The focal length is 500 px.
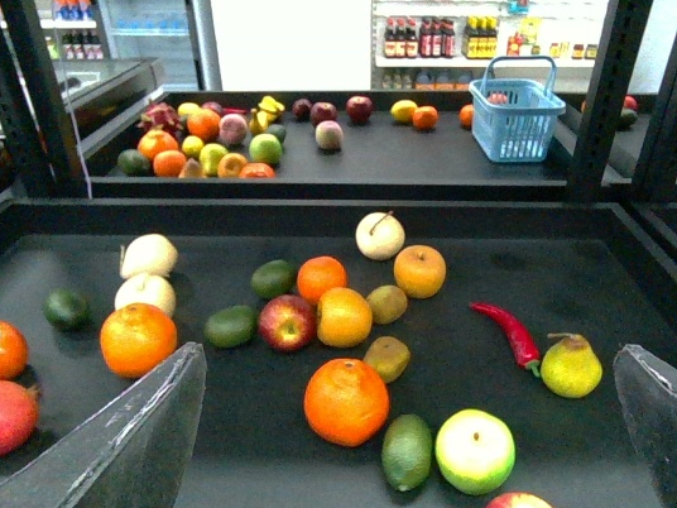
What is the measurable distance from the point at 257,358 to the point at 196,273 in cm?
26.3

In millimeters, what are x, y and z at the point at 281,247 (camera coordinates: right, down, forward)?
(-111, -14, 992)

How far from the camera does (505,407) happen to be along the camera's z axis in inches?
25.00

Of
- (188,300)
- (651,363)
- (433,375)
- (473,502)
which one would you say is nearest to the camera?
(651,363)

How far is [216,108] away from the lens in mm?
1656

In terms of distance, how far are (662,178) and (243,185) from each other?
0.883m

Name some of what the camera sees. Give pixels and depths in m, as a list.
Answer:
- yellow fruit (342, 315): 0.717 m
- apple (287, 321): 0.724 m
- shelf (668, 258): 0.803 m

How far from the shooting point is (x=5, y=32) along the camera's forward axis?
88.2 cm

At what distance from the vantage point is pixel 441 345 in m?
0.740

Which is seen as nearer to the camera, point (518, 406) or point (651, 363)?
point (651, 363)

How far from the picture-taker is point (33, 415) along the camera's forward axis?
60.7cm

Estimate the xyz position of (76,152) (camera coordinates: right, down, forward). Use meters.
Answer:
(-0.522, -0.203, 1.025)

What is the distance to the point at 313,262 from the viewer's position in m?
0.827

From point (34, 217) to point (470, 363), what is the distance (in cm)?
89.3

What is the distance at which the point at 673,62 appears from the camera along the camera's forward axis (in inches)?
35.36

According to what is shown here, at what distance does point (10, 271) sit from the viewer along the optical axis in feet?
3.109

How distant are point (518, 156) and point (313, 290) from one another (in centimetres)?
84.0

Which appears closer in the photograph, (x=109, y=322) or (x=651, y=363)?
(x=651, y=363)
